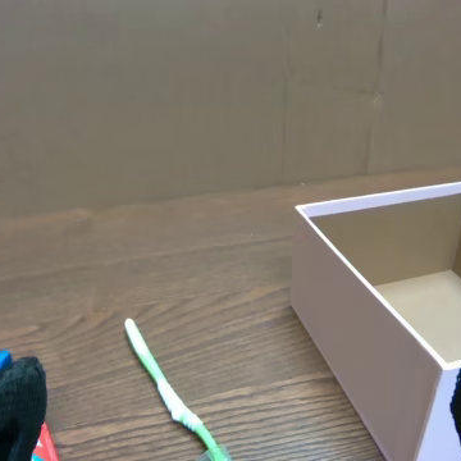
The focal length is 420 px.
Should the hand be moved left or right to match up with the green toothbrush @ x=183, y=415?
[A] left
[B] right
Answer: [A] left
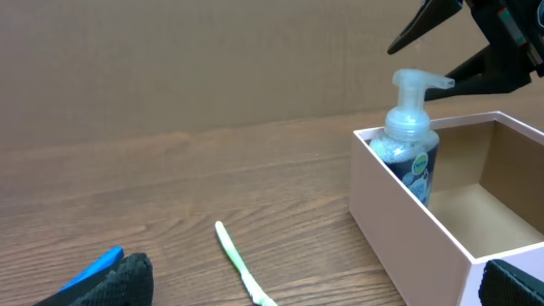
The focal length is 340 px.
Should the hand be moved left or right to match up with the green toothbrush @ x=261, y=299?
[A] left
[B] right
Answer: [A] left
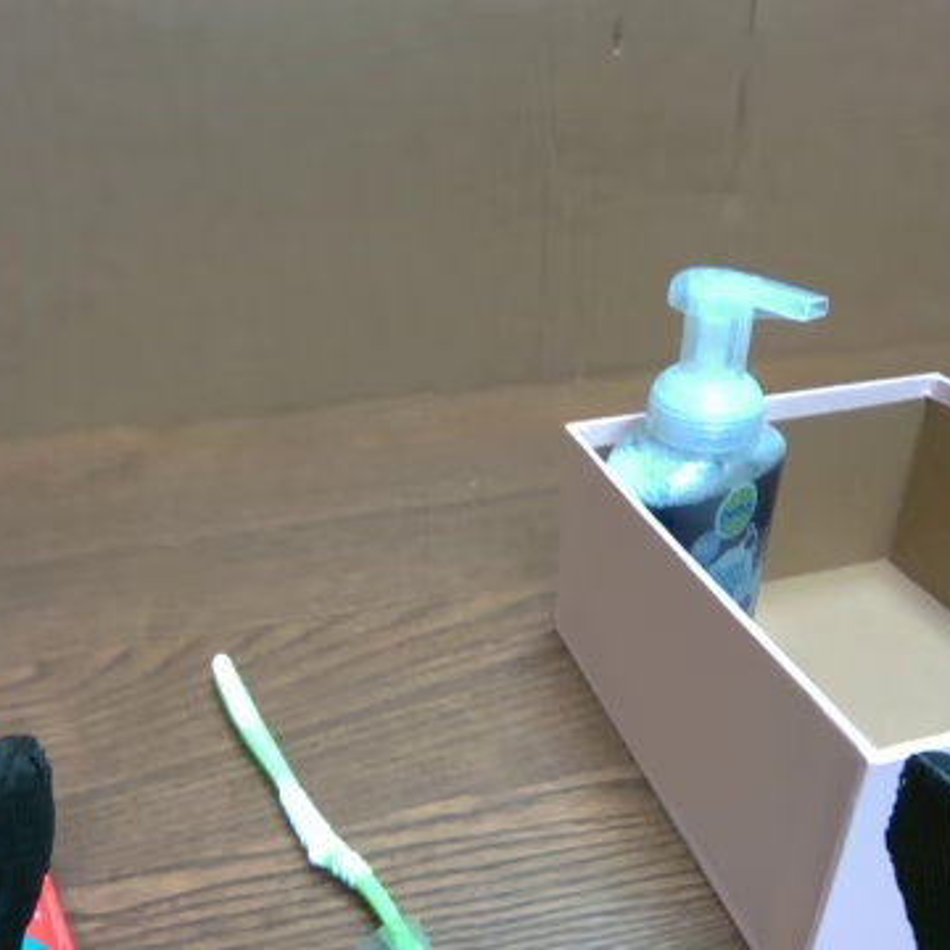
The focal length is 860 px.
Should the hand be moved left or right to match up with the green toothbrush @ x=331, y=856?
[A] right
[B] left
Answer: [B] left
